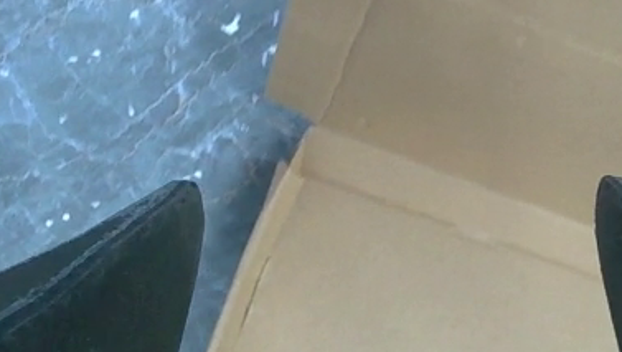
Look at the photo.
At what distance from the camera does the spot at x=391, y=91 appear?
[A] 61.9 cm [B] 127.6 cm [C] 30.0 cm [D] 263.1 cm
[C] 30.0 cm

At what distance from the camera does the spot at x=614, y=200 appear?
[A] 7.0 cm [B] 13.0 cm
[B] 13.0 cm

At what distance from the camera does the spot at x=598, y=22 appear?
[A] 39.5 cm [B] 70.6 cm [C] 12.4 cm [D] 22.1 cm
[D] 22.1 cm

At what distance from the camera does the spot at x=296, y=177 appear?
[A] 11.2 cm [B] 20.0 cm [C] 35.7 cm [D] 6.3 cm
[C] 35.7 cm

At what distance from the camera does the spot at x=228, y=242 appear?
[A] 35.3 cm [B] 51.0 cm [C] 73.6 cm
[A] 35.3 cm

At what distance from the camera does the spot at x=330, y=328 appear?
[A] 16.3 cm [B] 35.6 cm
[B] 35.6 cm

